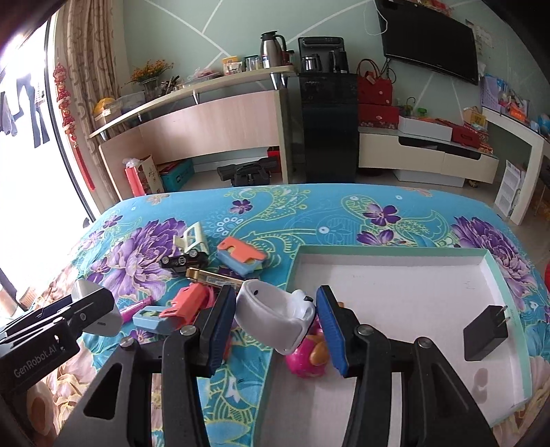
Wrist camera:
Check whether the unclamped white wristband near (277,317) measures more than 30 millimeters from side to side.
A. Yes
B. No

A

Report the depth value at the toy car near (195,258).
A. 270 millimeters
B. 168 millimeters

A

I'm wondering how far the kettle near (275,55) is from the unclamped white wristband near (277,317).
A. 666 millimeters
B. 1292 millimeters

B

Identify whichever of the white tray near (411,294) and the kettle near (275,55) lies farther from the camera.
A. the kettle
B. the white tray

A

